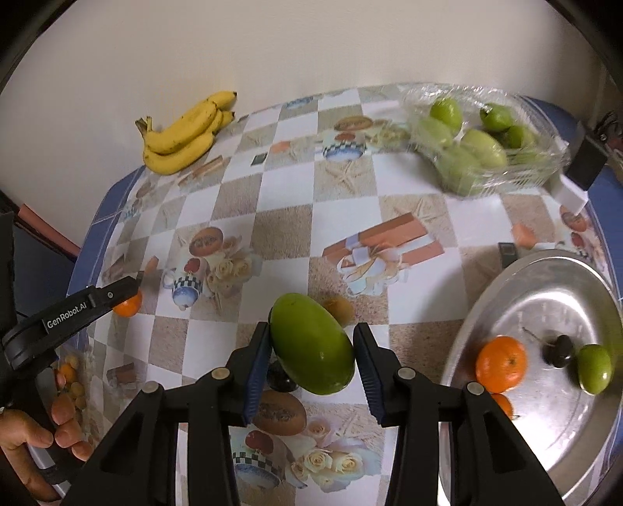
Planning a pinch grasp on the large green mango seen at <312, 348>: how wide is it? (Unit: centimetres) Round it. 4 cm
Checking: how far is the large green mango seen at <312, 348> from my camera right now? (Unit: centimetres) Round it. 10 cm
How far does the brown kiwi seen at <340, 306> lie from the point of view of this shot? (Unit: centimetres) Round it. 17 cm
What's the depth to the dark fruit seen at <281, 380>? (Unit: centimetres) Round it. 16 cm
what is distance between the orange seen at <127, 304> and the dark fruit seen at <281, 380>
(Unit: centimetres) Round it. 15 cm
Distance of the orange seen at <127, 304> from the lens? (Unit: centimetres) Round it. 17 cm
